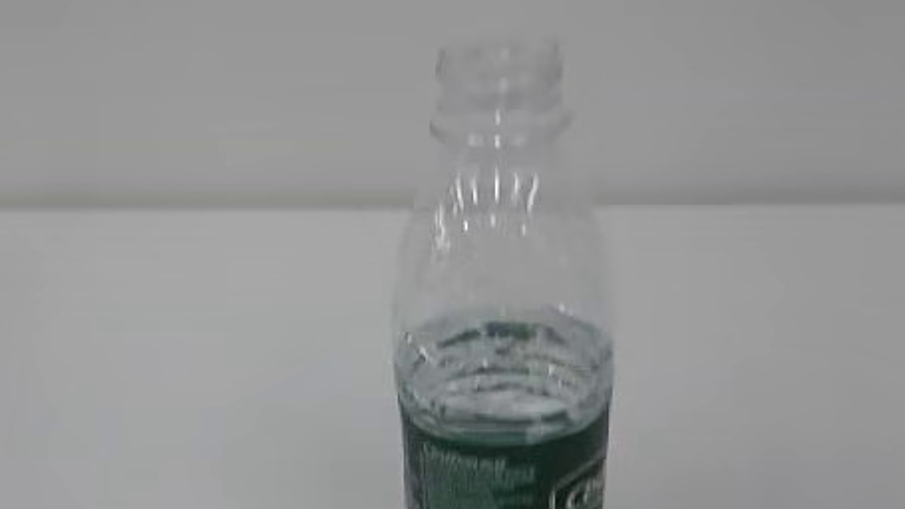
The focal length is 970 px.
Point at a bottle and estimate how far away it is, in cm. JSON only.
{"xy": [502, 327], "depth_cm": 25.3}
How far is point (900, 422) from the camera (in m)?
0.369
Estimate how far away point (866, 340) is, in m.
0.417
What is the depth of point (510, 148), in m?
0.237
